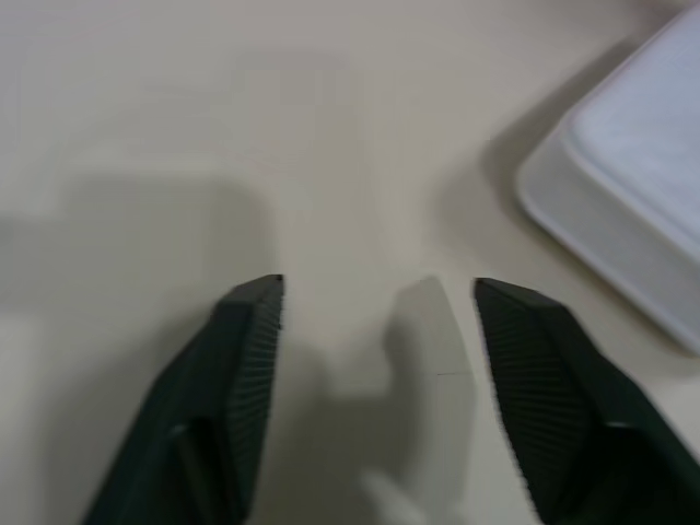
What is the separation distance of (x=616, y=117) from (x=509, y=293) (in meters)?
0.066

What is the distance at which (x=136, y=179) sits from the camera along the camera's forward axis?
11.7cm

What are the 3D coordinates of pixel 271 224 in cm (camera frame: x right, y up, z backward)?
(-2.1, 1.1, -11.8)

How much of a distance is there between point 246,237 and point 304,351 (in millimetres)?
35

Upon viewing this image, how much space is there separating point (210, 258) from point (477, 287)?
67 millimetres

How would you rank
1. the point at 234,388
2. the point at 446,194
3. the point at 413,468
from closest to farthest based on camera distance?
the point at 234,388 → the point at 413,468 → the point at 446,194

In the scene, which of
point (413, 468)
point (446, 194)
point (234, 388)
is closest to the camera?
point (234, 388)

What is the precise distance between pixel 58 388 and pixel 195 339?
44 mm

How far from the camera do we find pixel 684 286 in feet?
0.351

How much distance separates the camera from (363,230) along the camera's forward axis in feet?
0.400

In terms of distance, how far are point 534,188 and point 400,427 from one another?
77mm

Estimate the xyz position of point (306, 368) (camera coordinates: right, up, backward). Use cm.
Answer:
(-1.0, -2.5, -10.2)

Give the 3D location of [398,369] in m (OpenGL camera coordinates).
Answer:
(0.012, -0.026, -0.106)

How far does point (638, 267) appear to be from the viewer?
0.114 metres

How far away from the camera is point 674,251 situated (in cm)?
10.3

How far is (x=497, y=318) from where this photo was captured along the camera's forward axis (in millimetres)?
90

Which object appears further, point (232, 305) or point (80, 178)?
point (80, 178)

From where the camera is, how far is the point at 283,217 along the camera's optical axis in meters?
0.120

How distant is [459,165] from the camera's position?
13.8 cm

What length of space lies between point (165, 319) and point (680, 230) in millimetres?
124

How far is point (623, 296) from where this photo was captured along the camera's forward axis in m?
0.126

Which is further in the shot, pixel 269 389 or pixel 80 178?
pixel 80 178
